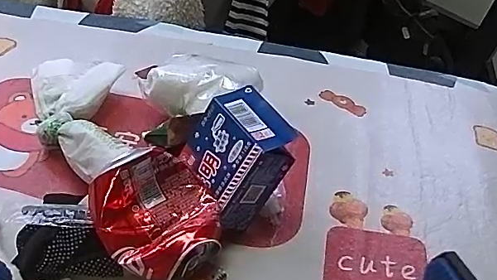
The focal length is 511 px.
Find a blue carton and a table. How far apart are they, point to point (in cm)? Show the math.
Blue carton: at (243, 159), depth ≈ 40.0 cm
Table: at (427, 168), depth ≈ 51.6 cm
Difference in the image plane ≈ 20.5 cm
Depth difference = 51.6 - 40.0 = 11.6 cm
Distance = √(difference in the image plane² + depth difference²) = √(20.5² + 11.6²) = 23.6 cm
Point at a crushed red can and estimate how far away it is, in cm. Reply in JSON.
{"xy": [156, 222], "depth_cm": 38.6}
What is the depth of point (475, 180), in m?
0.503
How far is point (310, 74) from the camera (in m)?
0.647
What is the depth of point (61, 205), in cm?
43.7
